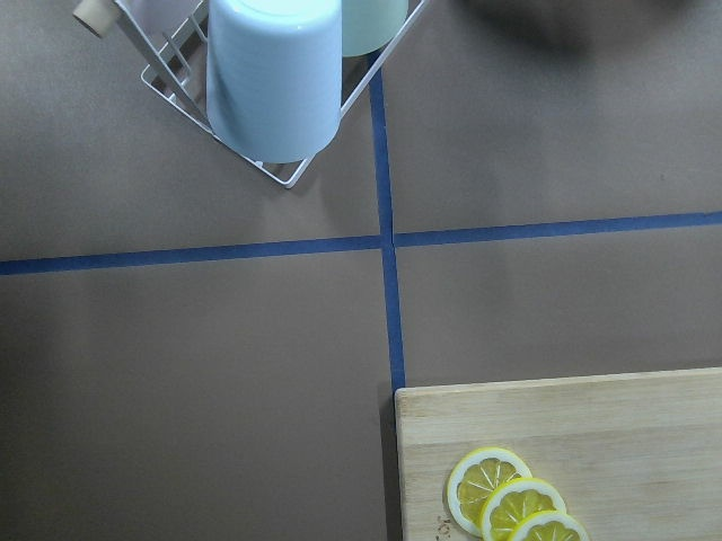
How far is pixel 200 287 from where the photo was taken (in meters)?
0.374

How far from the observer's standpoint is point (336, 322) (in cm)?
37.4

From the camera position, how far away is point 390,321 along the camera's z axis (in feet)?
1.230

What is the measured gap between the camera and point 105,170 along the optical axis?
1.239 feet

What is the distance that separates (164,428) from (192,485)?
0.044m

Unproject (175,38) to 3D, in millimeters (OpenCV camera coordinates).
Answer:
(-132, -167, 372)

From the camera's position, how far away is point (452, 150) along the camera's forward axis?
38.3 cm

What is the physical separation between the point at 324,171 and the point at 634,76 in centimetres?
24.2

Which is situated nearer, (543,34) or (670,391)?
(670,391)

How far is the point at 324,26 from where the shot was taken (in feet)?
0.759

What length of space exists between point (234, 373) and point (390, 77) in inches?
9.59

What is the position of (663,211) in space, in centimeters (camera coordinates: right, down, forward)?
(22.2, -4.5, 38.3)

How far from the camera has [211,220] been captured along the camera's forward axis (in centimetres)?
37.7

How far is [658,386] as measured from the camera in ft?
1.179

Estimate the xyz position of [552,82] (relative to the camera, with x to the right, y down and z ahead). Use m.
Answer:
(0.142, -0.141, 0.388)

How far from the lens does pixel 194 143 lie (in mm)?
380

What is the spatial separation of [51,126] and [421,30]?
11.01 inches

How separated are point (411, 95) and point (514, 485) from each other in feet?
0.923

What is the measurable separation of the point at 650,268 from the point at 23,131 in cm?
46.7

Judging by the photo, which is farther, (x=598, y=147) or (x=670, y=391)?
(x=598, y=147)
